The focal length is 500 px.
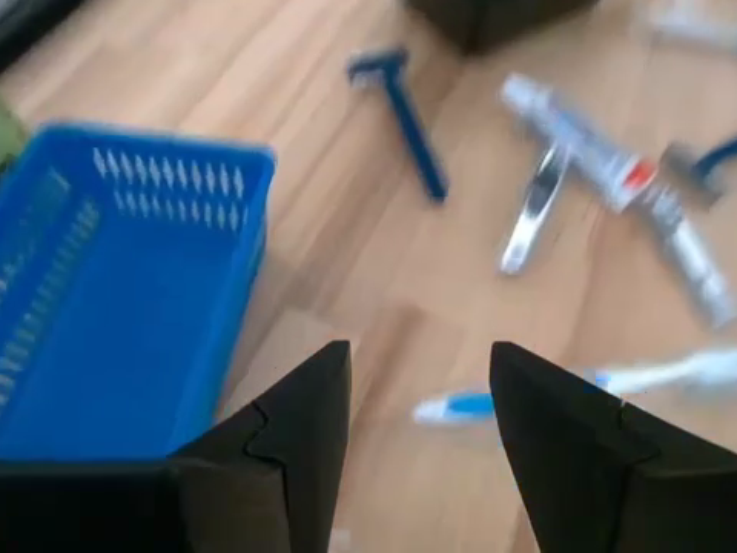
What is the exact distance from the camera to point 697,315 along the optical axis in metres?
0.24

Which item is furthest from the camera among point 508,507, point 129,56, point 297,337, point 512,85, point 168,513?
point 129,56

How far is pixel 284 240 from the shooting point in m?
0.27

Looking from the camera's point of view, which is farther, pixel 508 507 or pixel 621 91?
pixel 621 91

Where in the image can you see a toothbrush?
[605,381]

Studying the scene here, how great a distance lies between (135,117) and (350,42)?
0.15 meters

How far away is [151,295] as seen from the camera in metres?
0.25

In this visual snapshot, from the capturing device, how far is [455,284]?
254 mm

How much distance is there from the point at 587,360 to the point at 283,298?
5.94 inches

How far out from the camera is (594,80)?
0.33m

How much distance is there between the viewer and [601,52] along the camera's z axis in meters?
0.34

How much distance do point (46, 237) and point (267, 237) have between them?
10.2 cm

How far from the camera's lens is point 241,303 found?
0.23m

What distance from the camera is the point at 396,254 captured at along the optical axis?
263mm

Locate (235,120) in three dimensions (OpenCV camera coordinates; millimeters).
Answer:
(-82, -96, 308)

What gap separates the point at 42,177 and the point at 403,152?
185 millimetres

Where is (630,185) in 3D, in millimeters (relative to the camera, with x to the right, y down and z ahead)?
(149, -52, 279)

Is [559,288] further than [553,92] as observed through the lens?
No
